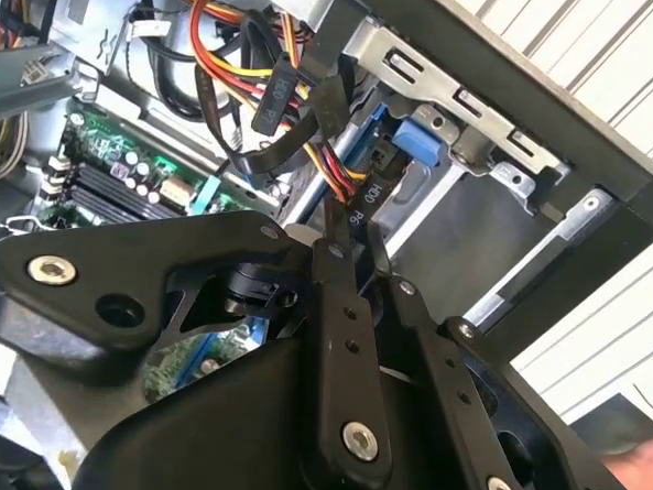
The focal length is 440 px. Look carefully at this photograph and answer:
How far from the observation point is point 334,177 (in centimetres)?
16.0

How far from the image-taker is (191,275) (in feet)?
0.292

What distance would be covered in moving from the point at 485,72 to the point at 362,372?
94 mm

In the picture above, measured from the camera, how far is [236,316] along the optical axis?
0.109 metres

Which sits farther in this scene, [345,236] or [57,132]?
[57,132]

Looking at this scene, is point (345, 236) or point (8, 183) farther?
point (8, 183)

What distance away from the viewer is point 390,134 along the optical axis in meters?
0.154

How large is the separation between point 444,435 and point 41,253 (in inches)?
2.90

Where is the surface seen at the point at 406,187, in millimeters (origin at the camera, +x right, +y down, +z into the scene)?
(31, -22, 169)

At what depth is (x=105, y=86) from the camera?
0.294 metres

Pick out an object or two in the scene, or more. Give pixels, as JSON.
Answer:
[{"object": "black cable connector", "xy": [356, 202]}]

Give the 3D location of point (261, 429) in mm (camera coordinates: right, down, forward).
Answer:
(-10, 29, 67)

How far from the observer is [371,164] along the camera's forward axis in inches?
6.23

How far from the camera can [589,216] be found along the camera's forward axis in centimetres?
14.9

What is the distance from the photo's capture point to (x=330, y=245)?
12.4 cm

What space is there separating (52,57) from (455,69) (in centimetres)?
25.3

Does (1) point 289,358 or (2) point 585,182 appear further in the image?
(2) point 585,182

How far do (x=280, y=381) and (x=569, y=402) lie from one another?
451 mm
